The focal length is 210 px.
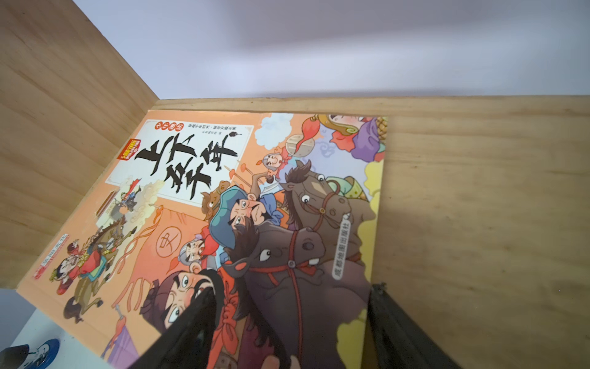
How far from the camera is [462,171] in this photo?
4.45 inches

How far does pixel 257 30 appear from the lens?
309 mm

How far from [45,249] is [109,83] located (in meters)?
0.146

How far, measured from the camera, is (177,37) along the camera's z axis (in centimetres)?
36.3

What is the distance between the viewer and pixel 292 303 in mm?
99

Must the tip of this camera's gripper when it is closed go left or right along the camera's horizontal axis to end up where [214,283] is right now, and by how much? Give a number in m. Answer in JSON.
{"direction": "left", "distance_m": 0.042}

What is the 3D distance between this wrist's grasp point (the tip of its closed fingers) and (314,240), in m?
0.029

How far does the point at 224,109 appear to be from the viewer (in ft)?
0.640

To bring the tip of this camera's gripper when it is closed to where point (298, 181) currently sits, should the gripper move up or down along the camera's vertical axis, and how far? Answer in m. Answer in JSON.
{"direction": "up", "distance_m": 0.050}

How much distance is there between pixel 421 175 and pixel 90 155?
27.3cm

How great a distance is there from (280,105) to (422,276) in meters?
0.147

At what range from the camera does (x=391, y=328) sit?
73mm

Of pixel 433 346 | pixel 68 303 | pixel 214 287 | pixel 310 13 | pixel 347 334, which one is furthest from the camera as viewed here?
pixel 310 13

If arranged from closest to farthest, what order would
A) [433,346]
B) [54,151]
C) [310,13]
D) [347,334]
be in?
[433,346] < [347,334] < [54,151] < [310,13]

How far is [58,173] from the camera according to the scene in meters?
0.176

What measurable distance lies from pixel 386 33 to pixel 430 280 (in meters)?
0.283

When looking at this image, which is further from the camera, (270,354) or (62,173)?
(62,173)

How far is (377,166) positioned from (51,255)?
25.1 cm

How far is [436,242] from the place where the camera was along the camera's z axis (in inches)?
3.94

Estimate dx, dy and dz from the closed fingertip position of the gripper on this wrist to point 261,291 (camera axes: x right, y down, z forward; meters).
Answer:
(-0.015, 0.002, 0.010)

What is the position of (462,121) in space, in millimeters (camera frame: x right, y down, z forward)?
(107, -34, 127)

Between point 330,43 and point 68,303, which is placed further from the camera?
point 330,43

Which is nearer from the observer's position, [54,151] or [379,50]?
[54,151]

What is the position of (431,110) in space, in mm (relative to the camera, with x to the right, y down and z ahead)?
(94, -43, 137)

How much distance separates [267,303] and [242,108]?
14.9 cm

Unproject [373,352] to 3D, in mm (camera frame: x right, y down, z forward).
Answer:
(35, 68, 87)

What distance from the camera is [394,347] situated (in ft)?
0.240
